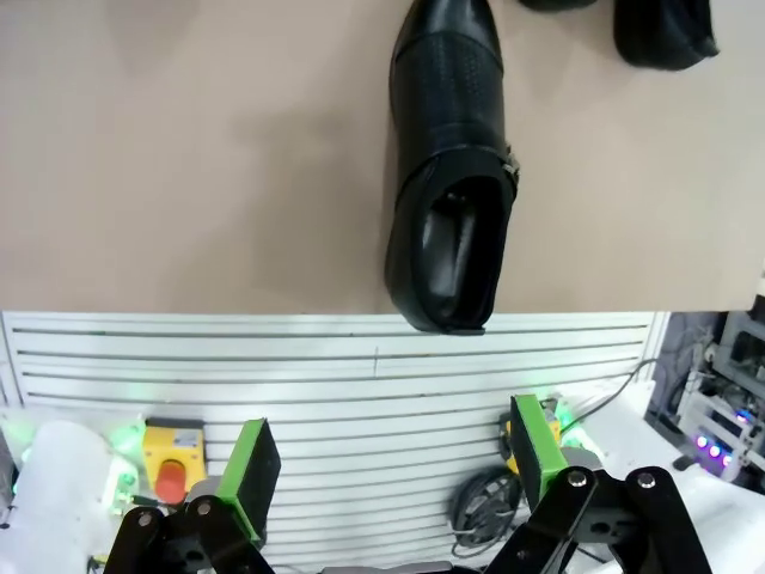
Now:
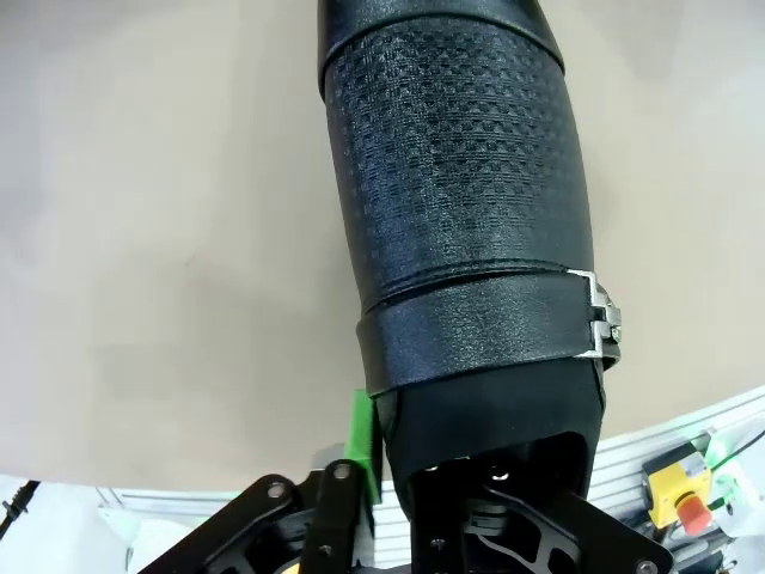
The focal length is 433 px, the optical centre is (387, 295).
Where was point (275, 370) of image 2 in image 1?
[300, 199]
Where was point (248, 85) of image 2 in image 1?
[349, 33]
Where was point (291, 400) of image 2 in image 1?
[302, 224]
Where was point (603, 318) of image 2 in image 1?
[511, 157]
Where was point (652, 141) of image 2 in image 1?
[533, 124]
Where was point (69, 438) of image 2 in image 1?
[76, 249]
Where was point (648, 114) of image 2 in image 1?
[534, 110]
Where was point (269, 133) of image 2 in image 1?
[352, 60]
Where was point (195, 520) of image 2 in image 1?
[99, 424]
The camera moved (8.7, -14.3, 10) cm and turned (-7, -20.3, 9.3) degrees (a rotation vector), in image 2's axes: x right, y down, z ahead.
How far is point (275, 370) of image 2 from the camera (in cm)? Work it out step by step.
In image 1: (300, 199)
Lens distortion: small
Corrected for the turn = (300, 199) rotated by (7, 20.3, -9.3) degrees = (435, 146)
Disparity in y = 146 − 370 = -224 px
Pixels from centre = 146 − 295 = -149 px
Depth = (focal length × move down − pixels from centre × move ahead) / disparity = (433 × (-14.3) − (-149) × 10) / (-224) = (-6191.9 − (-1490)) / (-224) = -4701.9 / (-224) = 21.0 cm
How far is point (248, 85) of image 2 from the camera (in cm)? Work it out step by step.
In image 1: (349, 33)
Lens distortion: too large to triangulate
Depth by eye ≈ 15.0 cm
